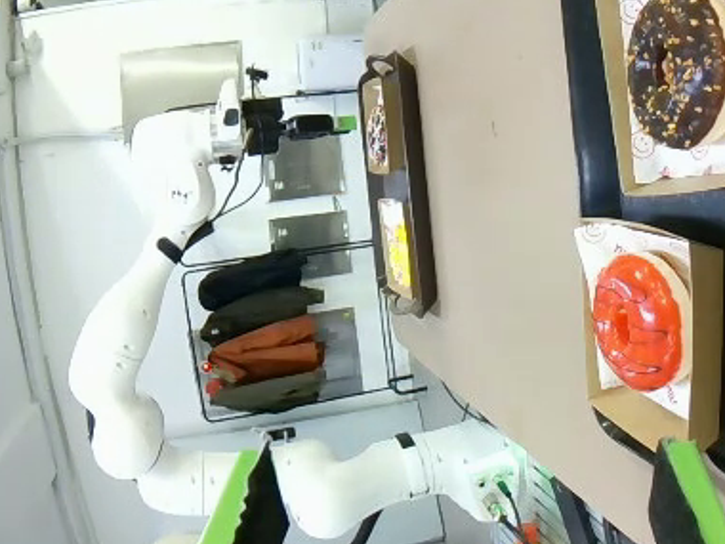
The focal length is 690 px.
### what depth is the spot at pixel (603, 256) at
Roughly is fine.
45 centimetres

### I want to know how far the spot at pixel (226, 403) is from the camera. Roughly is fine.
455 centimetres

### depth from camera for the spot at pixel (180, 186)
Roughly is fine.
102 centimetres

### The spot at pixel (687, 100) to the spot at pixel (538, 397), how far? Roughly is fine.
41 centimetres

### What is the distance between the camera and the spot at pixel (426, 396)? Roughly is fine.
481 centimetres

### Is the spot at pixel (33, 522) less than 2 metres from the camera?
No

